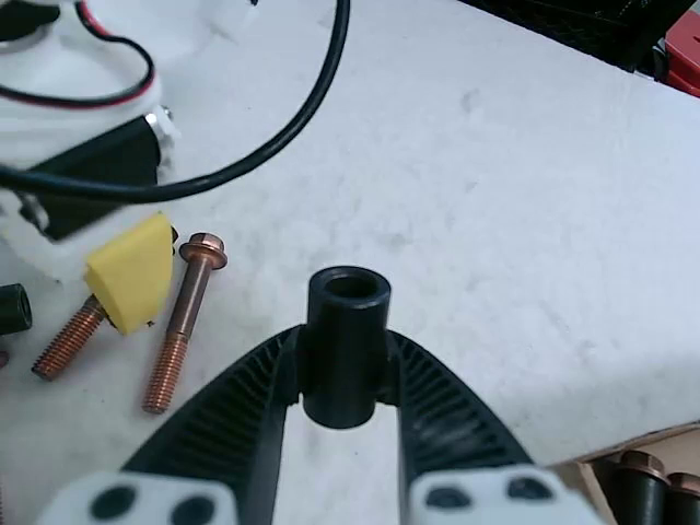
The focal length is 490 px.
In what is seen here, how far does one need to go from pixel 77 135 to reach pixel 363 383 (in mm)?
86

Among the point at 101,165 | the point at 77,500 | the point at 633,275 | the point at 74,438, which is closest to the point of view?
the point at 77,500

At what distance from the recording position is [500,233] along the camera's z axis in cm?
26.8

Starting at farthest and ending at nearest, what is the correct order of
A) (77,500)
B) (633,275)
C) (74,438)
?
(633,275)
(74,438)
(77,500)

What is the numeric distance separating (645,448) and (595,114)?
0.23 meters

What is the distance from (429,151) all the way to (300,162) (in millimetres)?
78

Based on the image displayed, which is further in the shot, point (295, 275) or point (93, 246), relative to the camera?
point (295, 275)

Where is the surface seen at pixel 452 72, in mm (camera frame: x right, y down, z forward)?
(63, -130, 337)

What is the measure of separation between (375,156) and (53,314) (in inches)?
6.81

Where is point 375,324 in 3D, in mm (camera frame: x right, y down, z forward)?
(4, 15, 117)

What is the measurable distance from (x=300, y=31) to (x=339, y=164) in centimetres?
11.5

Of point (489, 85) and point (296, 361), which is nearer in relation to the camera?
point (296, 361)

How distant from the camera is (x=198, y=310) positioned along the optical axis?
20.0cm

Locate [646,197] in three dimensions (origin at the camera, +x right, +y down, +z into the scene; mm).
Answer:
(182, -42, 313)

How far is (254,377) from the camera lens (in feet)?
0.36

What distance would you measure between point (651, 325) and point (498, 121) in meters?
0.15

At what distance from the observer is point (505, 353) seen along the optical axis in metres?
0.23

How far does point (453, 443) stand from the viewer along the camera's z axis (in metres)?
0.09

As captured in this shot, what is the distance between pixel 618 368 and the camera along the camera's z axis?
239 mm

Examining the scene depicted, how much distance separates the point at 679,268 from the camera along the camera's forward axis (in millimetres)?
286

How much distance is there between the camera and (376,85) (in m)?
0.31

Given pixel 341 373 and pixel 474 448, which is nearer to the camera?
pixel 474 448

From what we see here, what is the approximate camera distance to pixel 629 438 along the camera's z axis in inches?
8.67
